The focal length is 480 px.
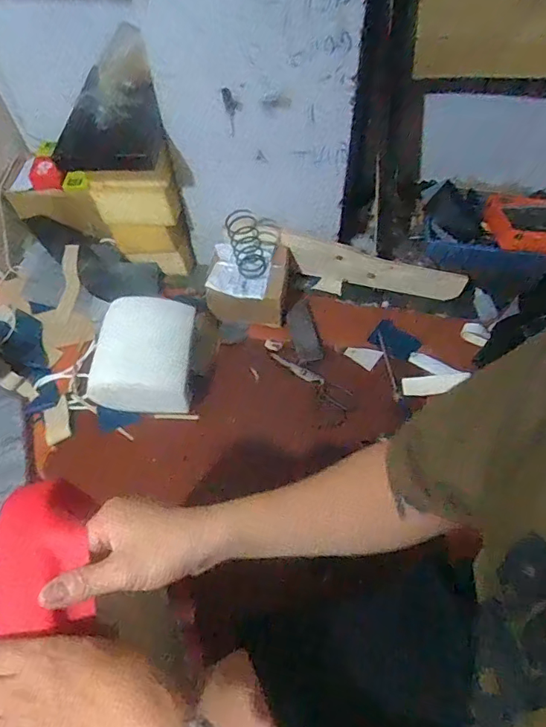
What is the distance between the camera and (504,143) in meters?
1.06

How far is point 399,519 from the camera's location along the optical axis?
0.42 m

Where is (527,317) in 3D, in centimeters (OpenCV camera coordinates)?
(50.1, -9.0, 94.9)

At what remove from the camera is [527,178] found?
3.681 ft

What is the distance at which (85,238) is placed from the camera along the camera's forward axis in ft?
3.66

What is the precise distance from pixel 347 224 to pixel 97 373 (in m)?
0.63

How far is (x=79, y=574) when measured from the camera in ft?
1.21

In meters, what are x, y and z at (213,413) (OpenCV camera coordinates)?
(-0.115, 0.097, 0.928)

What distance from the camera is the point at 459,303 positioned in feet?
3.37

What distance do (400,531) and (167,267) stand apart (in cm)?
80.8

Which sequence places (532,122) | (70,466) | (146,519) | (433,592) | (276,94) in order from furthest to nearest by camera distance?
(532,122), (70,466), (276,94), (433,592), (146,519)

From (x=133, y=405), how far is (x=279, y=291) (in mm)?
368

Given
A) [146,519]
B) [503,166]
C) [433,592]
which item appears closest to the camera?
[146,519]

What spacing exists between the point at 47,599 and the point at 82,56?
0.98 metres

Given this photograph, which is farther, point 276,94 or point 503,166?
point 503,166

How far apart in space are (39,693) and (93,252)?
3.025ft

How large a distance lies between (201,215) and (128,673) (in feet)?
2.78

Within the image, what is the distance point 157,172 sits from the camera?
0.89m

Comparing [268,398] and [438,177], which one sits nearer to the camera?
[268,398]

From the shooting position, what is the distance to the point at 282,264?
1.00 m

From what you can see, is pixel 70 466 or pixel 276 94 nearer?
pixel 276 94

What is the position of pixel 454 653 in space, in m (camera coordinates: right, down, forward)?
(0.177, 0.283, 0.468)

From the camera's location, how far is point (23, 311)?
1.07 metres
